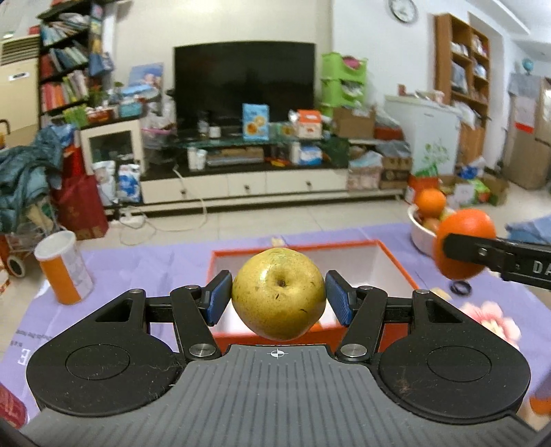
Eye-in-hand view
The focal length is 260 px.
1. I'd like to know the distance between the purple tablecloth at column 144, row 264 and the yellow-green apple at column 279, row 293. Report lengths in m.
Close to 0.497 meters.
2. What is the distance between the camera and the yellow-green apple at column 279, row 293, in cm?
The yellow-green apple at column 279, row 293 sits about 12.4 centimeters away.
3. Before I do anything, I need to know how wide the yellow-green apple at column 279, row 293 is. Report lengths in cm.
5.1 centimeters wide.
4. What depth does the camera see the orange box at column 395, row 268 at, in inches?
14.6 inches, roughly.
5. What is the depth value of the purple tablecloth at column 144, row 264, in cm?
Looks like 51.0 centimeters.
